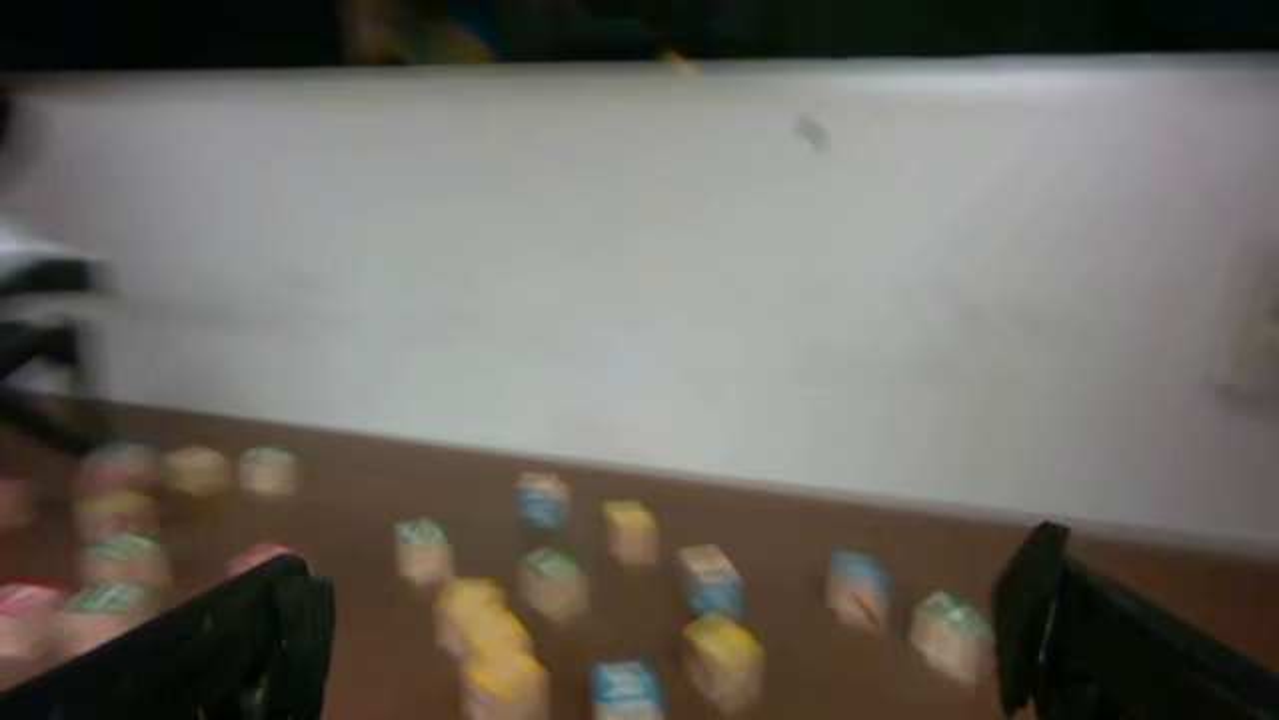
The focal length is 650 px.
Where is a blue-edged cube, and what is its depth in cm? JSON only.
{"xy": [624, 681], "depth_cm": 34.7}
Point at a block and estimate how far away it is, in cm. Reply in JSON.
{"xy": [948, 627], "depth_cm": 40.2}
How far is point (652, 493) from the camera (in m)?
0.620
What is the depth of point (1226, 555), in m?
0.543
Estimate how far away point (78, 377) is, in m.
0.363
